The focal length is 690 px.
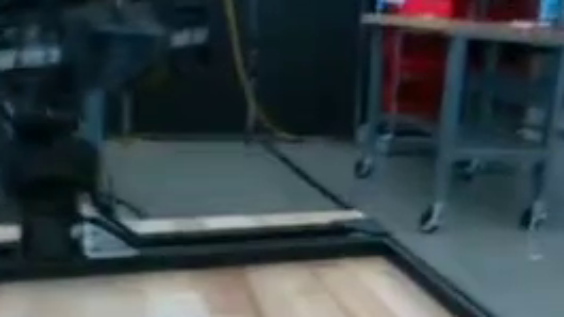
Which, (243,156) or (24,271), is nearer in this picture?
(24,271)

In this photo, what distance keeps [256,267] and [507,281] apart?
7.110 ft

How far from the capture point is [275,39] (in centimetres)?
472.1

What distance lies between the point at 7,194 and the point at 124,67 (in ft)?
0.781

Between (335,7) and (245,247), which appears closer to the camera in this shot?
(245,247)

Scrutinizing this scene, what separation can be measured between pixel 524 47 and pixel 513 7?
0.660m

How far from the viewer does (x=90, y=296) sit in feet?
2.246

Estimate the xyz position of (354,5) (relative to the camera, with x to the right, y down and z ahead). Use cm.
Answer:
(50.6, -102.3, 475.0)

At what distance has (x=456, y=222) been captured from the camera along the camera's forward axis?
11.323 ft

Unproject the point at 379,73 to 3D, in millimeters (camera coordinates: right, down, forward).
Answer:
(629, -530, 4373)

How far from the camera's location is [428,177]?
4185 millimetres

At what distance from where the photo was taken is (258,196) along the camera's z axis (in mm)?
3439

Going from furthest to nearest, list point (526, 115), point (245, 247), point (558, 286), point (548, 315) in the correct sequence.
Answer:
point (526, 115)
point (558, 286)
point (548, 315)
point (245, 247)

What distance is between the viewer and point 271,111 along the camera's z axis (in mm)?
4806

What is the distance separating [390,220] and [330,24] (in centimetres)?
180.8

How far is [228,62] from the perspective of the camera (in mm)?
4755

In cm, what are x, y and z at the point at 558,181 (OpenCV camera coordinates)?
(174.1, 13.9, 414.3)

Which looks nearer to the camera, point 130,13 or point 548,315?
point 130,13

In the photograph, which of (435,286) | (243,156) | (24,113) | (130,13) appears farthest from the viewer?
(243,156)

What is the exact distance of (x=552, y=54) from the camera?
357.6 cm

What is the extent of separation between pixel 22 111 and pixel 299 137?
170.48 inches

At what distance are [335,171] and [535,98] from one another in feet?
4.168

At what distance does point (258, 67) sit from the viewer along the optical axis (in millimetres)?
4745
